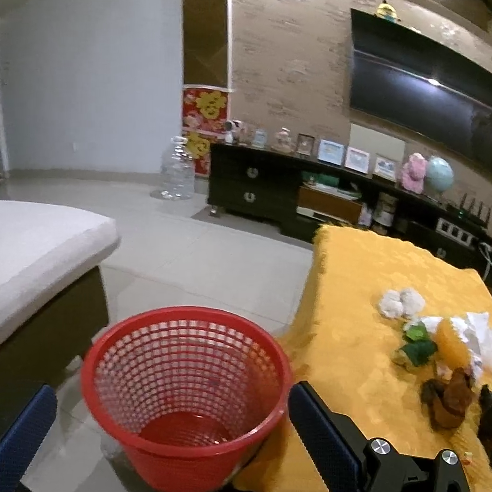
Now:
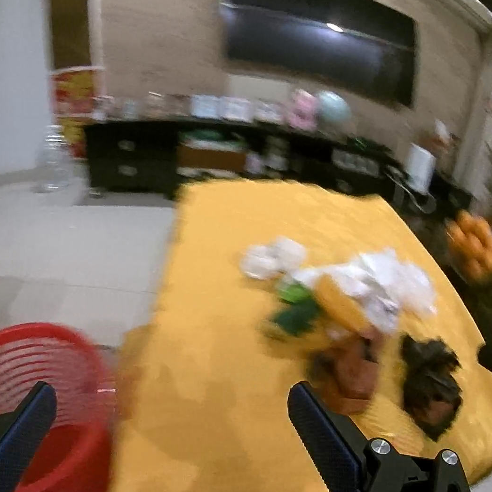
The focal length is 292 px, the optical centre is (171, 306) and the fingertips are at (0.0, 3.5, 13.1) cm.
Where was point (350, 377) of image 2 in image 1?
[456, 401]
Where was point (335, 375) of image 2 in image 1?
[443, 399]
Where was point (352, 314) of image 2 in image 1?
[462, 353]
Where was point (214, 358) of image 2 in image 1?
[358, 371]
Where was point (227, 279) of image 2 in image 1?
[364, 311]
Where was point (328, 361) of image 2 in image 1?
[438, 388]
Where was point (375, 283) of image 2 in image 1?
[474, 336]
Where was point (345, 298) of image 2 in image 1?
[458, 340]
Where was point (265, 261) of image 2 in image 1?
[396, 303]
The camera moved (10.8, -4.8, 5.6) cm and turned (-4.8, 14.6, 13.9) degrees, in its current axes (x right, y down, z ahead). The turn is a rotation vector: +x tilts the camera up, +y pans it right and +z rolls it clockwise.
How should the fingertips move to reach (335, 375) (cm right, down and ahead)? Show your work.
In image 1: (443, 399)
Lens distortion: large, but it mostly cancels out here
Without the rotation = (443, 399) rotated by (4.8, -14.6, -13.9) degrees = (335, 312)
Disparity in y = 312 - 375 = -63 px
Pixels from centre = 312 - 306 = 6 px
Depth = (focal length · move down - pixels from centre · move ahead) / disparity = (292 · (-4.8) - 6 · 5.6) / (-63) = (-1401.6 - 33.6) / (-63) = -1435.2 / (-63) = 22.8 cm
Right of the camera ≈ 14.8 cm
Down from the camera ≈ 6.2 cm
From the fingertips = (right, down, depth) - fingertips = (14.8, 6.2, 22.8) - (0.0, 3.5, 13.1) = (14.8, 2.7, 9.7) cm
Between the fingers? no
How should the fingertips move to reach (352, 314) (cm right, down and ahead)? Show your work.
In image 1: (462, 353)
Lens distortion: too large to triangulate
Depth ≈ 22.2 cm
Right of the camera ≈ 16.1 cm
Down from the camera ≈ 0.7 cm
From the fingertips = (right, down, depth) - fingertips = (16.1, 0.7, 22.2) - (0.0, 3.5, 13.1) = (16.1, -2.8, 9.1) cm
Between the fingers? no
